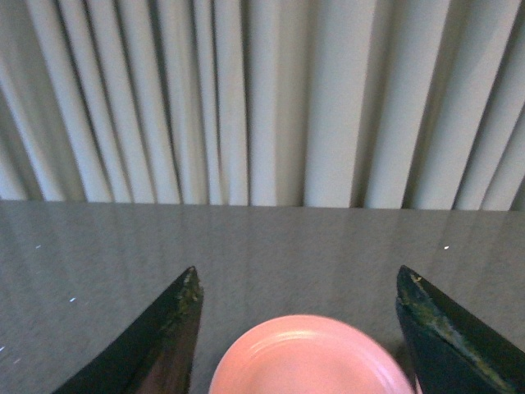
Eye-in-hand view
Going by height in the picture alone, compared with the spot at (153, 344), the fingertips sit higher.
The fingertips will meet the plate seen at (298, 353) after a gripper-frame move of 3.1 centimetres right, 25.9 centimetres down and 15.3 centimetres forward.
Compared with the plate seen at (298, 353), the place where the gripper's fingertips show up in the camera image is higher.
